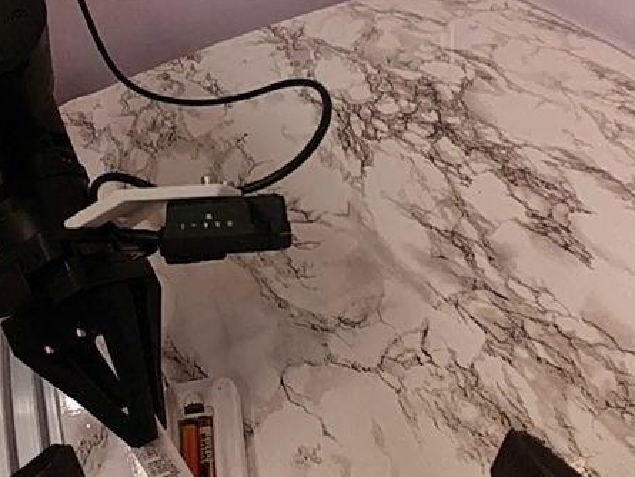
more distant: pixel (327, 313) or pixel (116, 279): pixel (327, 313)
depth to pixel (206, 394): 278mm
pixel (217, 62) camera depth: 605mm
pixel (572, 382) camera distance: 269mm
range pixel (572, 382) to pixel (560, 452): 47mm
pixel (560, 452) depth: 242mm
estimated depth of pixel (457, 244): 353mm
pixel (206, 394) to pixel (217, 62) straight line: 465mm
